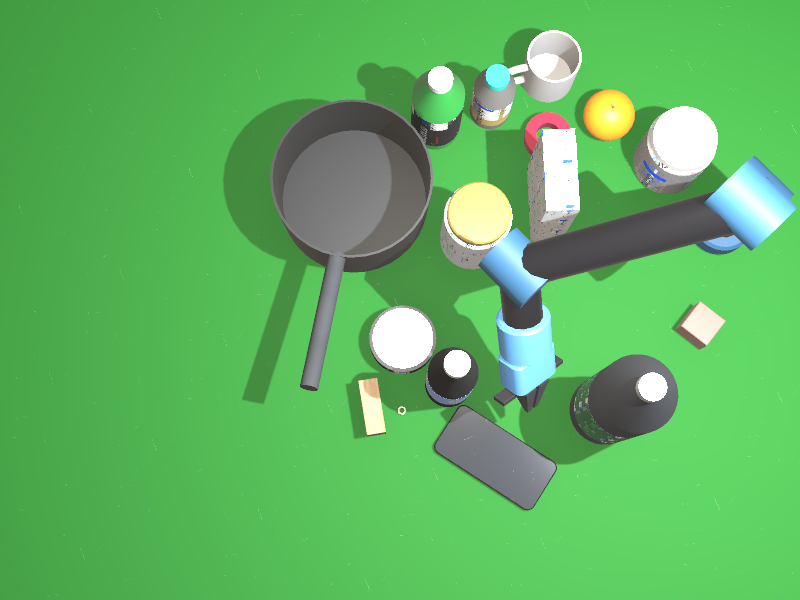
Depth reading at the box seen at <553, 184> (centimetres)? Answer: 151 centimetres
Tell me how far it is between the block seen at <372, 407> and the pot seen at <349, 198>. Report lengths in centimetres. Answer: 28 centimetres
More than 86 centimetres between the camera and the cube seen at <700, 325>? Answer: yes
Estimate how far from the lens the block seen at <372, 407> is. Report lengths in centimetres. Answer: 160 centimetres
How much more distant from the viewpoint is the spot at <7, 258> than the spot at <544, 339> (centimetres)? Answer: 23 centimetres
